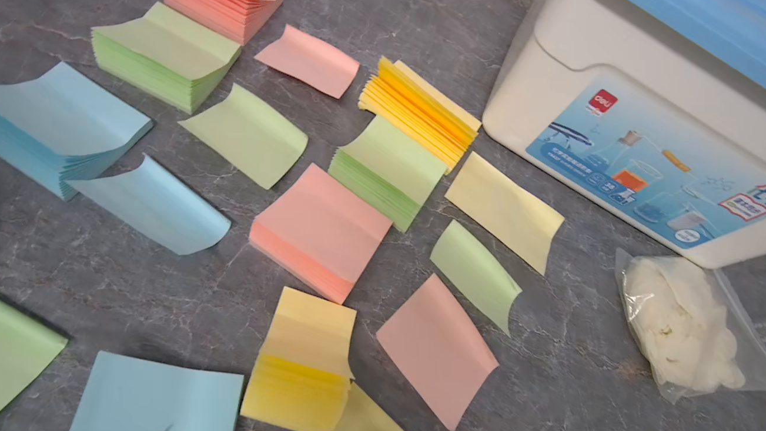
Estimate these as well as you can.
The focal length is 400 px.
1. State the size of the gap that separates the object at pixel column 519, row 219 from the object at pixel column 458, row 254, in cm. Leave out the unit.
2.1
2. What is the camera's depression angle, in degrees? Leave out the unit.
55
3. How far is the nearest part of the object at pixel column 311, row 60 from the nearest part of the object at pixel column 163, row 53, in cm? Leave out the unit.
1.5
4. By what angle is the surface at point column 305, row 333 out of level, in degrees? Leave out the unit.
21
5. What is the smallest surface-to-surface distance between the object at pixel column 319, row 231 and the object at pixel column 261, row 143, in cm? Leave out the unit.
1.7
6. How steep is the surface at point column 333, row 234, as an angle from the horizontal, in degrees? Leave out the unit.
21
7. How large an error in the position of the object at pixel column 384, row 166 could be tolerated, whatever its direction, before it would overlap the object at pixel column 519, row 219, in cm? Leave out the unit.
1.3
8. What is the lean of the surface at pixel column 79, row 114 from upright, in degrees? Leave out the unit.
77
